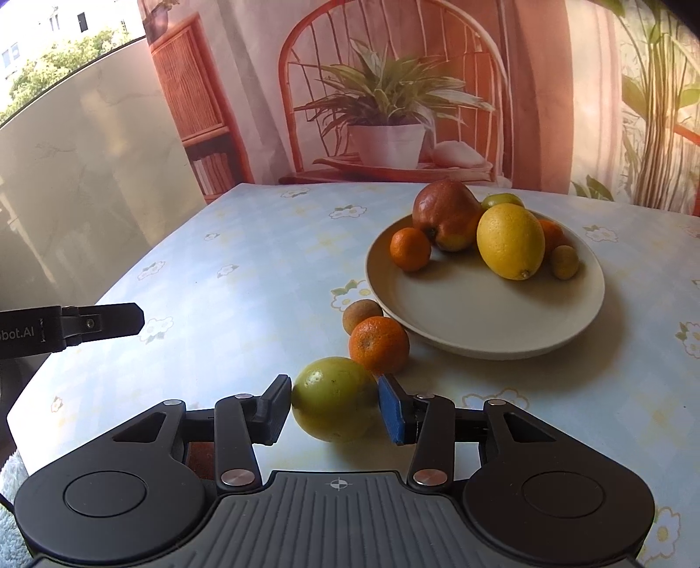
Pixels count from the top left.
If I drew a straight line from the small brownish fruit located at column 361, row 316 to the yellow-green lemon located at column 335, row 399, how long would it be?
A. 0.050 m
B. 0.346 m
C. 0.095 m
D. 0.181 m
C.
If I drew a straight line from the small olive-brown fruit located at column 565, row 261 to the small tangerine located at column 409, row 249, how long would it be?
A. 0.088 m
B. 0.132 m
B.
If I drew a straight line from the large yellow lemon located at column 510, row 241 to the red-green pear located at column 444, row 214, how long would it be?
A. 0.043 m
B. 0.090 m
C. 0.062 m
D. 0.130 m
C.
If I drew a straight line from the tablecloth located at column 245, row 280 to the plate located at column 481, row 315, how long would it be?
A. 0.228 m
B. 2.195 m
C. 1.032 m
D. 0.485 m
A.
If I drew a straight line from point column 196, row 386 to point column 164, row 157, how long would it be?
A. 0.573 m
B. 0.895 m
B.
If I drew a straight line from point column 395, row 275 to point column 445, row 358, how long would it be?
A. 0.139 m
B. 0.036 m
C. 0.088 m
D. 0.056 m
C.
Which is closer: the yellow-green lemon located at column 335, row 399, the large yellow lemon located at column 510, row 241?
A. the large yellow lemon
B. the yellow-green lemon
B.
